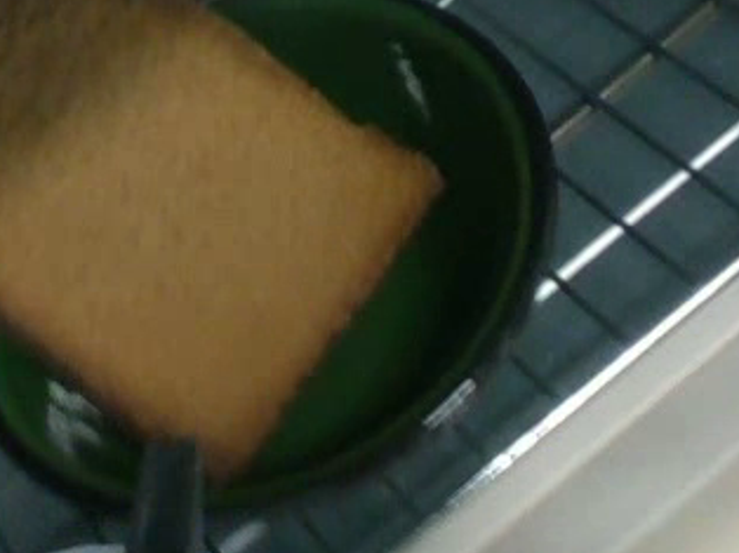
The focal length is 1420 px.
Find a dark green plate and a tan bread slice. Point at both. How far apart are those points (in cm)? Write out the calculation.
Dark green plate: at (403, 67), depth: about 38.5 cm
Tan bread slice: at (121, 177), depth: about 37.6 cm
Gap across the image: about 8.1 cm
Depth gap = 38.5 - 37.6 = 0.9 cm
Distance = sqrt(gap across the image^2 + depth gap^2) = sqrt(8.1^2 + 0.9^2) = 8.1 cm
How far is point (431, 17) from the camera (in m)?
0.377
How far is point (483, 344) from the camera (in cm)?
33.3
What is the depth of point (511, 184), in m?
0.353
